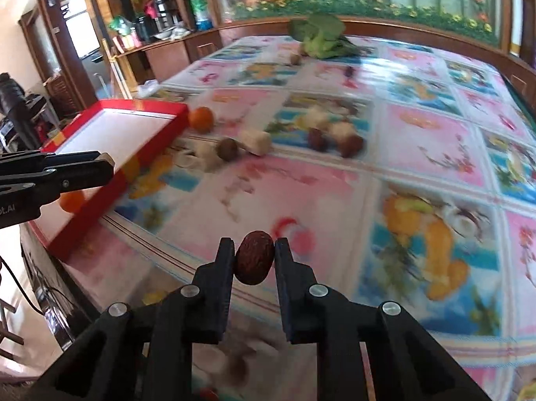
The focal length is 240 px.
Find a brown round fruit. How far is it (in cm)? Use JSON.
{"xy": [353, 144], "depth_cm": 21.9}
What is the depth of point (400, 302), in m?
0.12
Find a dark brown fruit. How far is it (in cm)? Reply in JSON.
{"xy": [255, 253], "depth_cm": 11.2}
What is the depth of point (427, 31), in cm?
81.1
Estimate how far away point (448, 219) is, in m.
0.15
